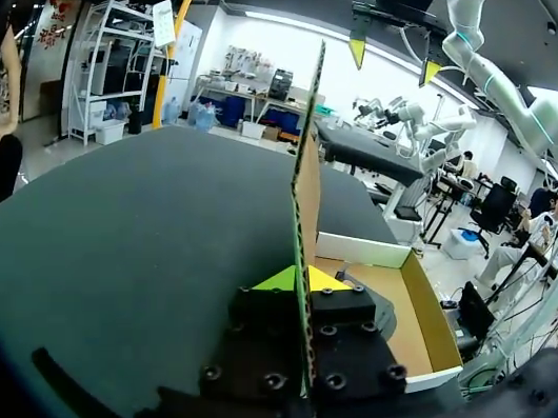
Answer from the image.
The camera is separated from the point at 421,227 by 167.1cm.
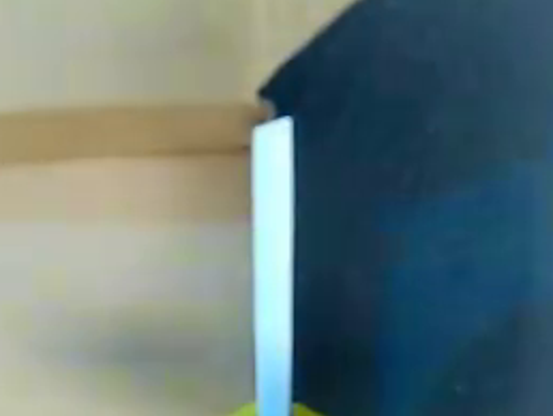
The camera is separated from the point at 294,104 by 10.4cm.
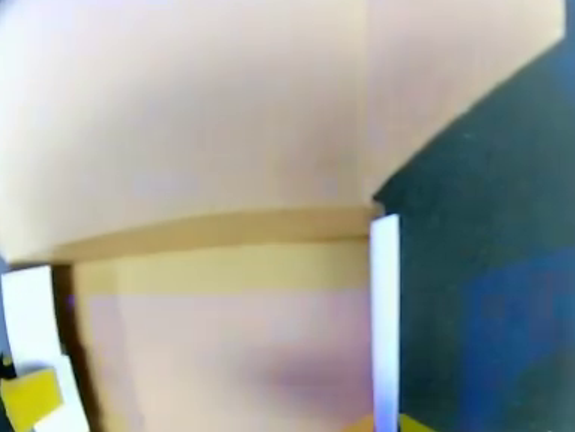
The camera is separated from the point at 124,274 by 13.0cm.
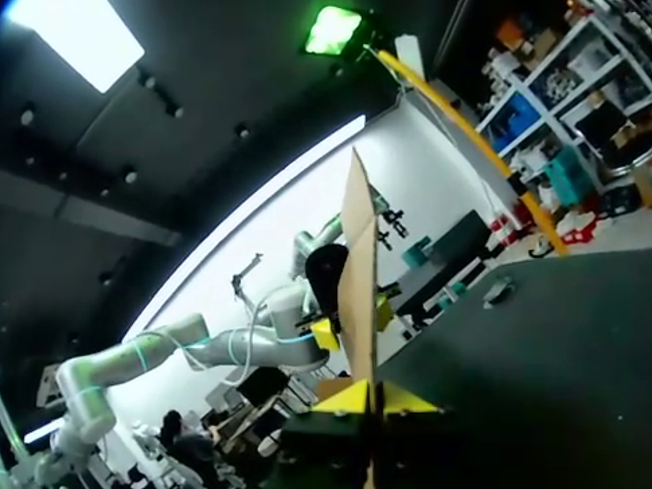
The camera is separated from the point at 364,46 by 88.6cm.
